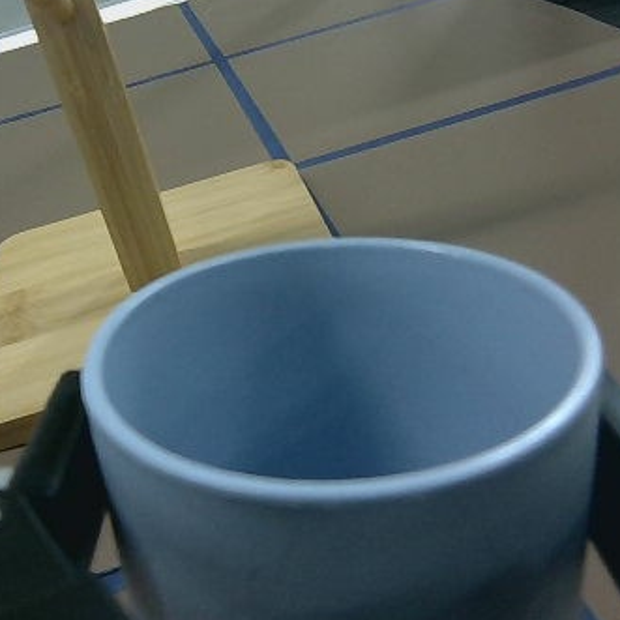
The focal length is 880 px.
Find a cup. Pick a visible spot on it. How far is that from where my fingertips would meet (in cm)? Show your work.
Where the fingertips would meet: pixel (334, 399), depth ≈ 15.9 cm
Cup: pixel (345, 428), depth ≈ 16.7 cm
Forward = object depth - fingertip depth = 16.7 - 15.9 = 0.8 cm
Right of the fingertips ≈ 0.3 cm
Down from the fingertips ≈ 0.7 cm
Straight-line distance = √(forward² + right² + down²) = √(0.8² + 0.3² + 0.7²) = 1.1 cm
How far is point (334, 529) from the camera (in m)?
0.10
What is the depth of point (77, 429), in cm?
12.6
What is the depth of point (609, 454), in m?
0.13
